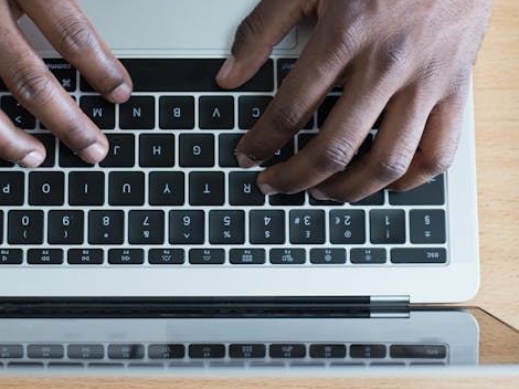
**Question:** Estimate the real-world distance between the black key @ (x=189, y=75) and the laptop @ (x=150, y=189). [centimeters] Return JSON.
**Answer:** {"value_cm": 5.8}

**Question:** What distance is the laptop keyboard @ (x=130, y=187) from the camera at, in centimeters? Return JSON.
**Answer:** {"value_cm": 49.9}

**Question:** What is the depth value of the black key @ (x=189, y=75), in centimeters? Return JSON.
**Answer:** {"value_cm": 50.6}

